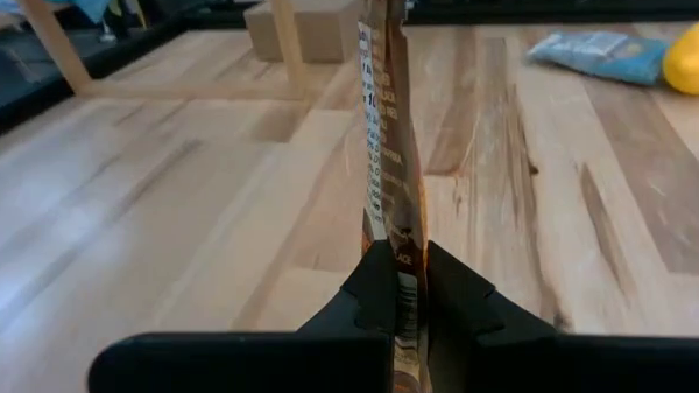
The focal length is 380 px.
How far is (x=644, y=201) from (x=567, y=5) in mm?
318

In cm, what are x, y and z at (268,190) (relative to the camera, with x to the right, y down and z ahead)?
(-5.3, -0.4, 24.8)

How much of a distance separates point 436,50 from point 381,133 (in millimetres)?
358

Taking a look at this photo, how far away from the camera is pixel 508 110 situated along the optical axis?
0.963 ft

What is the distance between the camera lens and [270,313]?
17.6cm

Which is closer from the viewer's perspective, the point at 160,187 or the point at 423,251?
the point at 423,251

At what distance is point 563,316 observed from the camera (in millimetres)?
159

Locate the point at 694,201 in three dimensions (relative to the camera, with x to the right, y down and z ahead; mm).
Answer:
(190, 2, 199)

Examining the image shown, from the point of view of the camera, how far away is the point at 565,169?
9.09 inches

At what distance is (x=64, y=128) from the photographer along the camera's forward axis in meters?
0.358

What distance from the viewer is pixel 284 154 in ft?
0.917

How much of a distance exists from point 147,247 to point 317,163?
117mm

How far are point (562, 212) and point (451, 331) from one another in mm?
171

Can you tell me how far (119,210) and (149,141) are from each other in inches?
3.50

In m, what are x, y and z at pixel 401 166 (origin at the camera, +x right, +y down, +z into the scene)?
(0.012, -0.007, 0.090)

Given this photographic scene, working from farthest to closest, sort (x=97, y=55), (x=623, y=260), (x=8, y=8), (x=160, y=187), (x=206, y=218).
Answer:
(x=8, y=8), (x=97, y=55), (x=160, y=187), (x=206, y=218), (x=623, y=260)

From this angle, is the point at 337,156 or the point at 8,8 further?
the point at 8,8

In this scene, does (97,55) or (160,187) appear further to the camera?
(97,55)

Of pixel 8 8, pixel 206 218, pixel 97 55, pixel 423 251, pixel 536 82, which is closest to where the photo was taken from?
pixel 423 251

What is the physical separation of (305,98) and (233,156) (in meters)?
0.100

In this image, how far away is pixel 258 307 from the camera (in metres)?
0.180

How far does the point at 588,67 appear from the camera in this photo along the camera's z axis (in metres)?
0.315

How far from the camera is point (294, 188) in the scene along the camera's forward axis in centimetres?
24.7
